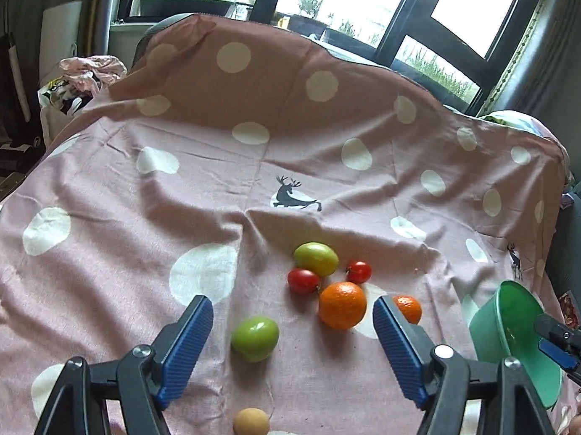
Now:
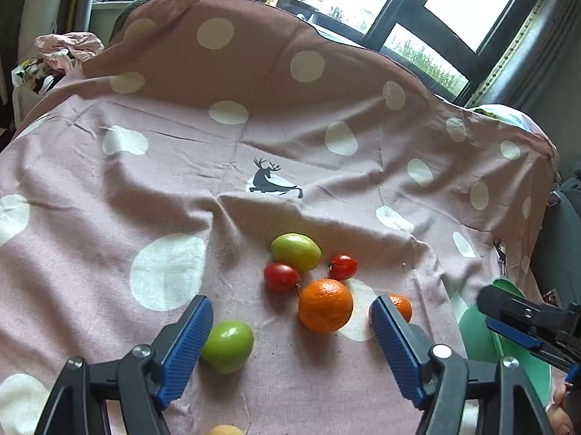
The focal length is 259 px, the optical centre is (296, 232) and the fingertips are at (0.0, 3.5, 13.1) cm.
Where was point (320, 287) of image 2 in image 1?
[336, 288]
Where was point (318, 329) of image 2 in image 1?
[336, 327]
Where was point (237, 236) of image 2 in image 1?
[264, 245]
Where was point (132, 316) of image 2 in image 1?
[172, 313]
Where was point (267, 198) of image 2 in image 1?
[289, 212]
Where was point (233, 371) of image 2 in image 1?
[260, 360]
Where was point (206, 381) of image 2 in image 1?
[236, 368]
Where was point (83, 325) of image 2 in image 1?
[127, 320]
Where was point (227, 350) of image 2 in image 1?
[255, 342]
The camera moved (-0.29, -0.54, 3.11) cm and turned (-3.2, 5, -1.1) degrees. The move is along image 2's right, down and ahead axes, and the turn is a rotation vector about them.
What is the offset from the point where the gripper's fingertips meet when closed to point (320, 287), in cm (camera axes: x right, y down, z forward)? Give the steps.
In image 1: (336, 288)
Lens distortion: small
Corrected for the turn = (336, 288) rotated by (3.2, -5, 1.1) degrees = (312, 273)
Disparity in y = 273 - 287 = -14 px
Pixels from centre = 273 - 232 = 41 px
Depth = (focal length · move down - pixels from centre · move ahead) / disparity = (259 · (-0.54) - 41 · 3.11) / (-14) = (-139.86 - 127.51) / (-14) = -267.37 / (-14) = 19.1 cm
Right of the camera = (x - centre x) · depth / focal length = (320 - 296) · 19.1 / 259 = 1.8 cm
Down from the camera = (y - centre y) · depth / focal length = (287 - 232) · 19.1 / 259 = 4.1 cm
Offset = (right, down, depth) - fingertips = (1.8, 4.1, 19.1) - (0.0, 3.5, 13.1) = (1.8, 0.6, 6.0) cm
Is that point where the fingertips would close? no
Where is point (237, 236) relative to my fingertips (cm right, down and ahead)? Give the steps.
In image 1: (264, 245)
Lens distortion: small
Corrected for the turn = (264, 245) rotated by (3.2, -5, 1.1) degrees = (241, 230)
Disparity in y = 230 - 236 = -6 px, too small to triangulate
Depth ≈ 23.3 cm
Right of the camera = (x - centre x) · depth / focal length = (237 - 296) · 23.3 / 259 = -5.3 cm
Down from the camera = (y - centre y) · depth / focal length = (236 - 232) · 23.3 / 259 = 0.4 cm
Offset = (right, down, depth) - fingertips = (-5.3, 0.4, 23.3) - (0.0, 3.5, 13.1) = (-5.3, -3.1, 10.2) cm
Is that point where the fingertips would close? no
